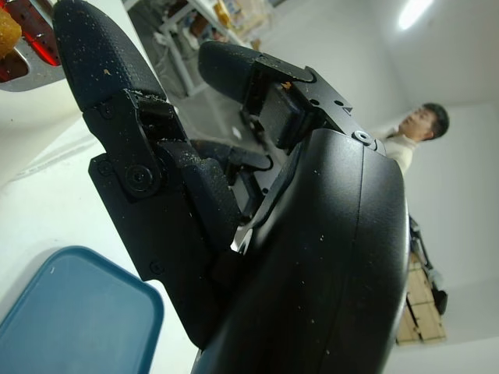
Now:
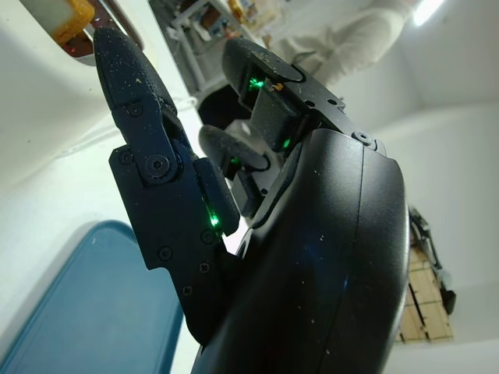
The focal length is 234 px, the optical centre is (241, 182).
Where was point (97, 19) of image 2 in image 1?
[38, 36]
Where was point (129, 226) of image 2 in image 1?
[96, 250]
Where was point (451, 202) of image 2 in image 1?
[440, 203]
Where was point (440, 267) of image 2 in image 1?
[431, 267]
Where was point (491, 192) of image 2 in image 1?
[479, 192]
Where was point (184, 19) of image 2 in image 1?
[172, 24]
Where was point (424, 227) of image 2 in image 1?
[414, 228]
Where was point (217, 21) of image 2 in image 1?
[206, 27]
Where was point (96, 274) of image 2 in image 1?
[55, 307]
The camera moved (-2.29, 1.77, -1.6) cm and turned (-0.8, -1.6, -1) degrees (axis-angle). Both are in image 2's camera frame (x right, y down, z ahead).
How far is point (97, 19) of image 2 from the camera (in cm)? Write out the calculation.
In image 1: (38, 36)
Lens distortion: too large to triangulate
Depth ≈ 16.8 cm
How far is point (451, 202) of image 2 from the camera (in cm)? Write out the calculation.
In image 1: (440, 203)
Lens distortion: small
With the camera's turn undone = (440, 203) rotated by (0.8, 1.6, 1) degrees = (451, 204)
Disparity in y = 204 - 202 = 2 px, too small to triangulate
Depth ≈ 281.8 cm
